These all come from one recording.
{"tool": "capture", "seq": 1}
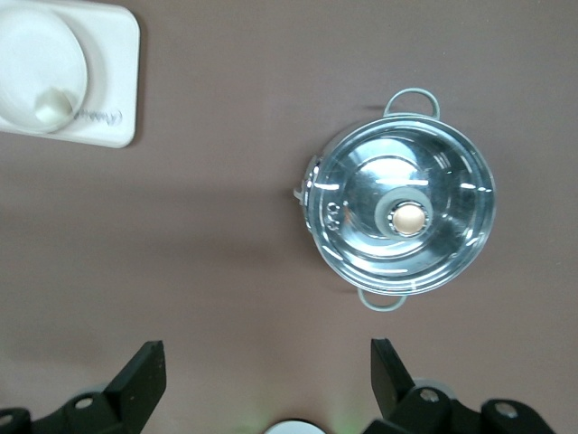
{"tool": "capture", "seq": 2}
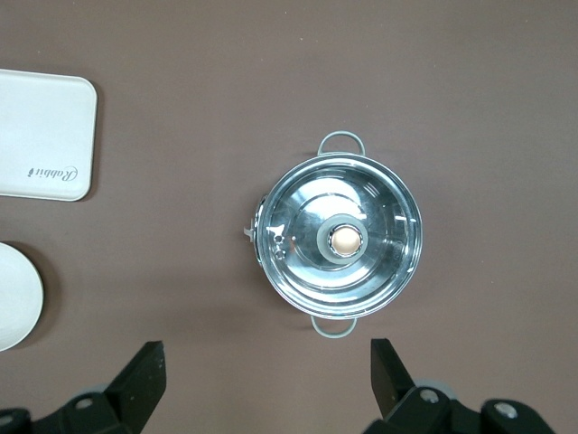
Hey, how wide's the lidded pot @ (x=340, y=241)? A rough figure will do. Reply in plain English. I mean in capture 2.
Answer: Just about 24 centimetres.
